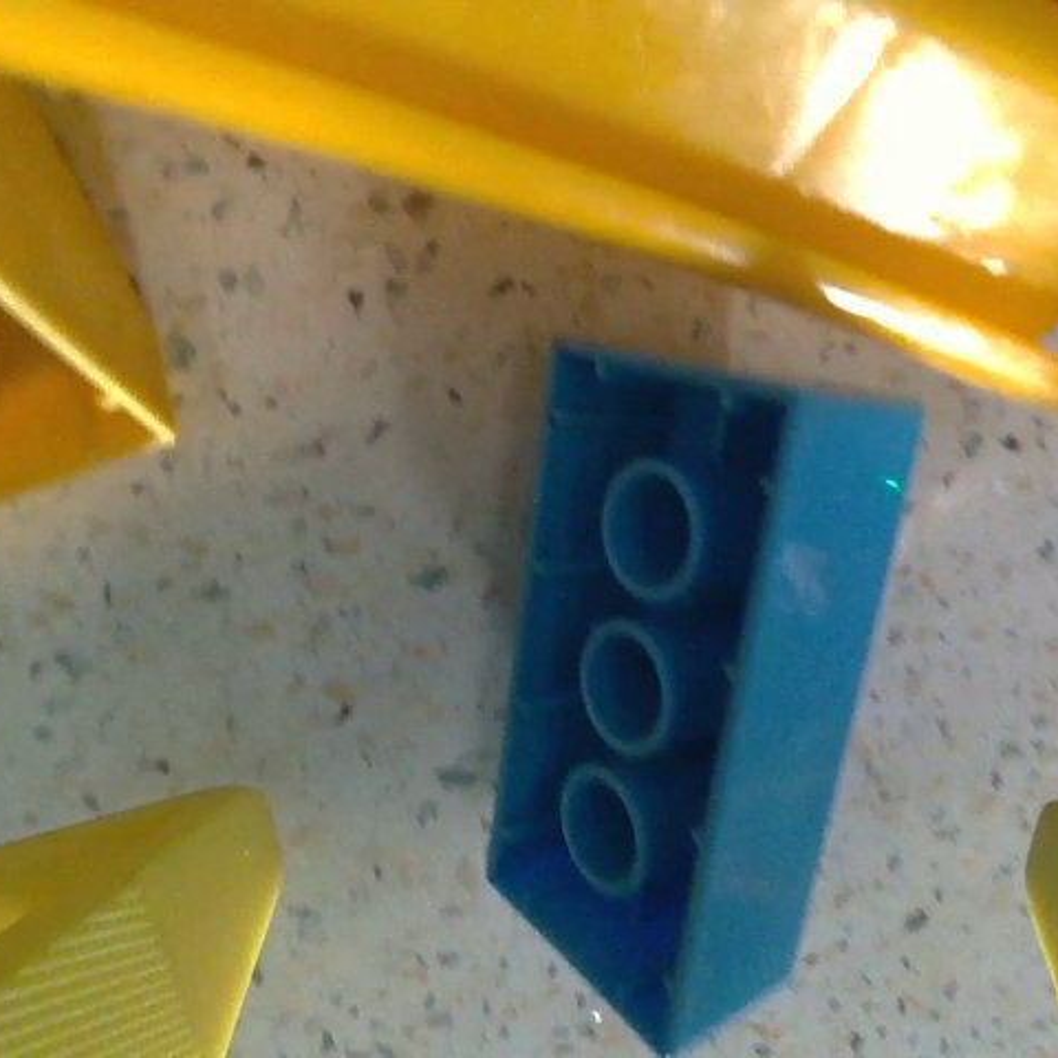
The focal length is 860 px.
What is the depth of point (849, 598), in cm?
7.6
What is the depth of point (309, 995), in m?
0.11
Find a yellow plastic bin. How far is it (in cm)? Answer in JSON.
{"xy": [596, 155], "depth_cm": 5.7}
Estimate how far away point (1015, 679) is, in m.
0.12
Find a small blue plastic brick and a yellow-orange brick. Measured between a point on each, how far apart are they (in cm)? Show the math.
Small blue plastic brick: at (684, 706), depth: about 7.9 cm
Yellow-orange brick: at (23, 353), depth: about 7.2 cm
Offset across the image: about 6.4 cm
Depth offset = 7.9 - 7.2 = 0.7 cm
Straight-line distance = sqrt(offset across the image^2 + depth offset^2) = sqrt(6.4^2 + 0.7^2) = 6.4 cm
